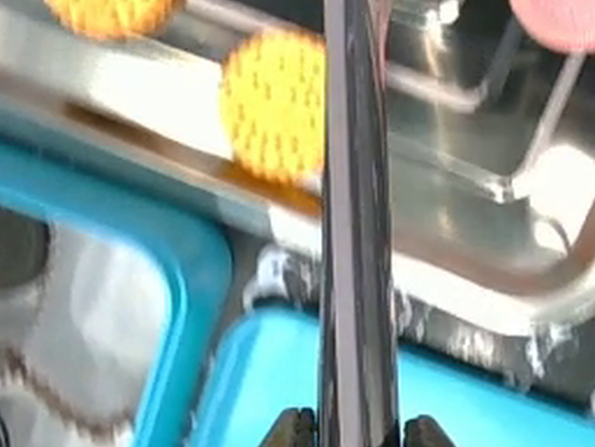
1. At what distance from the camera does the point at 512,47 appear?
It's roughly 30.4 cm from the lens.
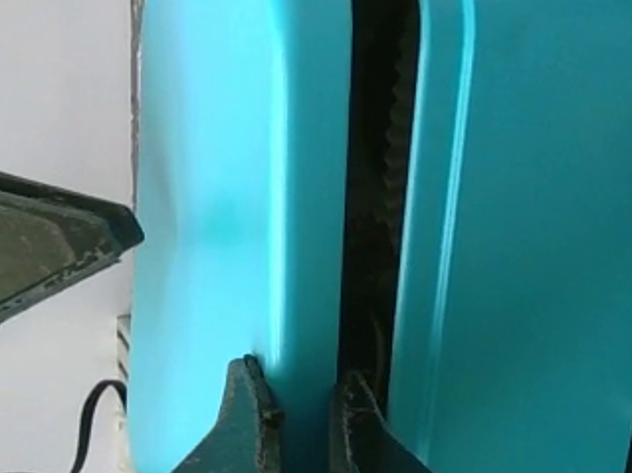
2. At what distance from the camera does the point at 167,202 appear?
It's roughly 23.9 cm from the lens.
